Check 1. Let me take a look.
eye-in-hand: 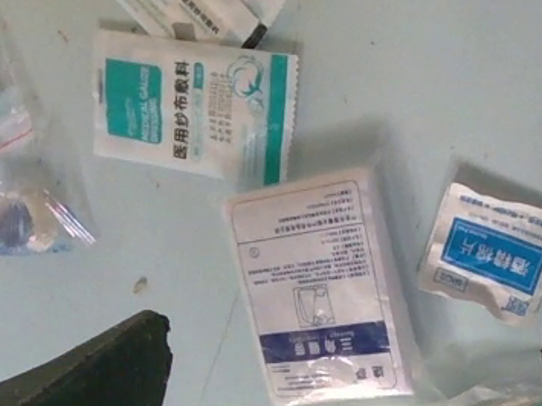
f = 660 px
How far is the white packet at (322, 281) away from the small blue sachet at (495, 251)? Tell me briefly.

7.1 cm or so.

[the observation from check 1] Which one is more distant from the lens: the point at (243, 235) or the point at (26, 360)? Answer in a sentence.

The point at (26, 360) lies farther out.

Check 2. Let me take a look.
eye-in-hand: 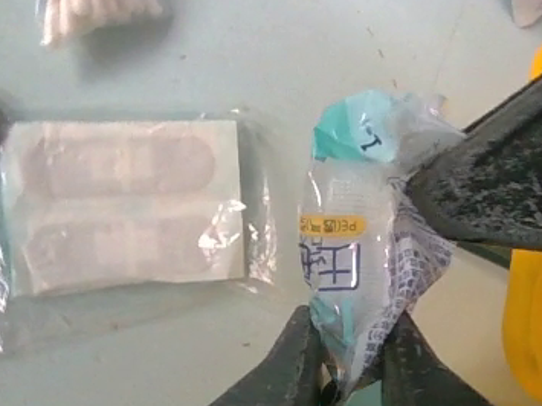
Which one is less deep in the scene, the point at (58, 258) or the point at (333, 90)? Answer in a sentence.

The point at (58, 258) is nearer the lens.

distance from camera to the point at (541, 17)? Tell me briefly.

34.5 cm.

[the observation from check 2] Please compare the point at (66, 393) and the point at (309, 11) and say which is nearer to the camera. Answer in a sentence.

The point at (66, 393) is the nearer one.

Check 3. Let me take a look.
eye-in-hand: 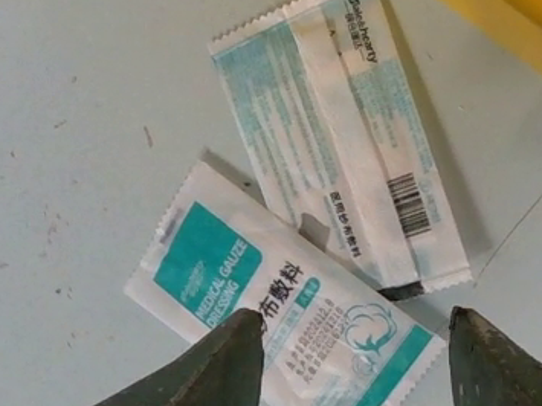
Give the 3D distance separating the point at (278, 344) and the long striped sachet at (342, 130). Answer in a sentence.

My estimate is 7.6 cm.

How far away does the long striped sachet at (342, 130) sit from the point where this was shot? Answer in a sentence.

The camera is 21.0 cm from the long striped sachet at (342, 130).

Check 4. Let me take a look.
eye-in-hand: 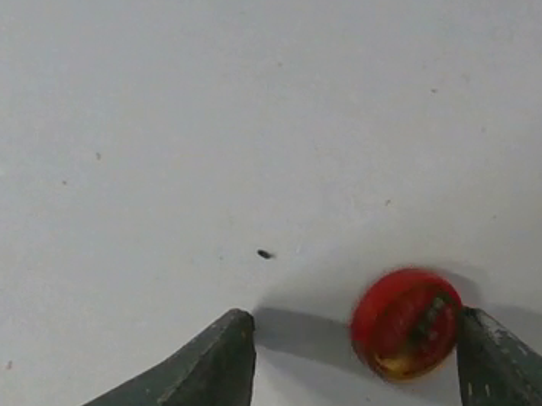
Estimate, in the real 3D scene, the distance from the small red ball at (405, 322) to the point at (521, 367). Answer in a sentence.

I get 4.7 cm.

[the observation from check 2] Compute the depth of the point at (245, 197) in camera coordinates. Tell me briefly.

Approximately 28.9 cm.

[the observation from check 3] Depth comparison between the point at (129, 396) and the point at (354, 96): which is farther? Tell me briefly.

the point at (354, 96)

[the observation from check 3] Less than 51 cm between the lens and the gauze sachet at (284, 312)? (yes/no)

Yes

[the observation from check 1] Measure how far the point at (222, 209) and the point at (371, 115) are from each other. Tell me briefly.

About 8.6 cm, straight-line.

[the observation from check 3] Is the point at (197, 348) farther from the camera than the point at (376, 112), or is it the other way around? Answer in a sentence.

I'd go with the point at (376, 112).

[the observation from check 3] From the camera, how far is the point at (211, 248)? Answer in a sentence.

The point at (211, 248) sits about 23.1 cm away.

